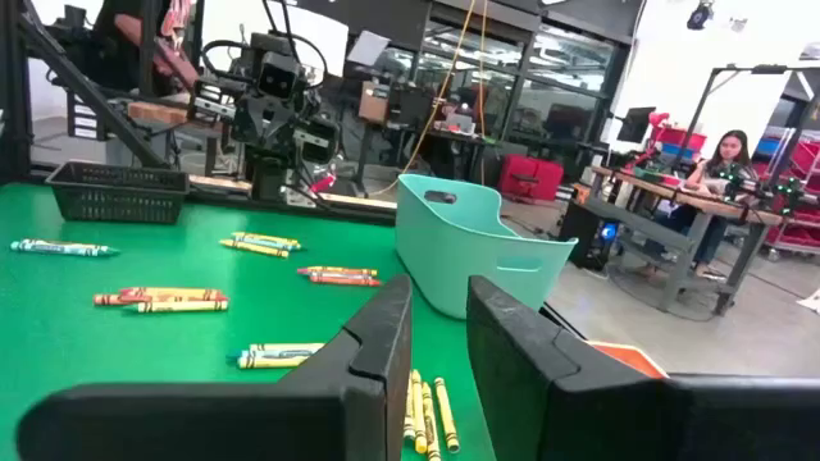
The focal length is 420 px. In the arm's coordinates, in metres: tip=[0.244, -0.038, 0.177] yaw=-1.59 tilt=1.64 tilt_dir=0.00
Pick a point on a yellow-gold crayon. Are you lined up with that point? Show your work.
Yellow-gold crayon: at (431, 411)
Spot straight below the gripper: below the picture
Error right in the picture ≈ 0.052 m
Error up in the picture ≈ 0.182 m
Picture right, in the arm's axes = (cos(yaw), sin(yaw)) = (cos(-1.59), sin(-1.59)) = (-0.019, -1.000)
Picture up, in the arm's axes = (-sin(yaw), cos(yaw)) = (1.000, -0.019)
Move = error right × picture right + error up × picture up = 0.052 × (-0.019, -1.000) + 0.182 × (1.000, -0.019) = (0.181, -0.055) m
Goal = tip + move = (0.244, -0.038) + (0.181, -0.055) = (0.425, -0.093) m
Length of the move = √(0.181² + (-0.055)²) = 0.189 m
Lined up (within 0.02 m)? 0.189 ≥ 0.02, so no
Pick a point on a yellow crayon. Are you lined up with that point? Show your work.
Yellow crayon: at (451, 437)
Spot straight below the gripper: below the picture
Error right in the picture ≈ 0.066 m
Error up in the picture ≈ 0.157 m
Picture right, in the arm's axes = (cos(yaw), sin(yaw)) = (cos(-1.59), sin(-1.59)) = (-0.019, -1.000)
Picture up, in the arm's axes = (-sin(yaw), cos(yaw)) = (1.000, -0.019)
Move = error right × picture right + error up × picture up = 0.066 × (-0.019, -1.000) + 0.157 × (1.000, -0.019) = (0.156, -0.069) m
Goal = tip + move = (0.244, -0.038) + (0.156, -0.069) = (0.400, -0.107) m
Length of the move = √(0.156² + (-0.069)²) = 0.171 m
Lined up (within 0.02 m)? 0.171 ≥ 0.02, so no
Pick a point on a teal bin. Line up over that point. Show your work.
Teal bin: at (456, 243)
Spot straight below the gripper: below the picture
Error right in the picture ≈ 0.066 m
Error up in the picture ≈ 0.338 m
Picture right, in the arm's axes = (cos(yaw), sin(yaw)) = (cos(-1.59), sin(-1.59)) = (-0.019, -1.000)
Picture up, in the arm's axes = (-sin(yaw), cos(yaw)) = (1.000, -0.019)
Move = error right × picture right + error up × picture up = 0.066 × (-0.019, -1.000) + 0.338 × (1.000, -0.019) = (0.337, -0.072) m
Goal = tip + move = (0.244, -0.038) + (0.337, -0.072) = (0.581, -0.110) m
Length of the move = √(0.337² + (-0.072)²) = 0.345 m
Lined up before the move (within 0.02 m)? 0.345 ≥ 0.02, so no
